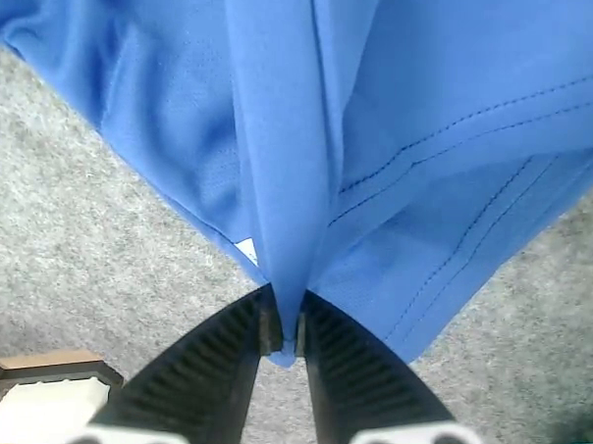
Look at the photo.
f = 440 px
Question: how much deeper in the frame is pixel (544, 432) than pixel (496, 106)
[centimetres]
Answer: The gap is 7.3 centimetres.

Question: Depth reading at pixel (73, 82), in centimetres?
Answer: It's about 14.7 centimetres away.

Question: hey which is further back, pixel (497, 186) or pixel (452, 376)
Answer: Pixel (452, 376) is more distant.

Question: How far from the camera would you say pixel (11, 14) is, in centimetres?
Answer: Around 13.8 centimetres.

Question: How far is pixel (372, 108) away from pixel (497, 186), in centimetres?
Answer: My estimate is 5.2 centimetres.

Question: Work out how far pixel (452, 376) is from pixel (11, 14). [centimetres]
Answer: Looks like 21.6 centimetres.

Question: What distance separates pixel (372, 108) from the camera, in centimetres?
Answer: 14.0 centimetres.

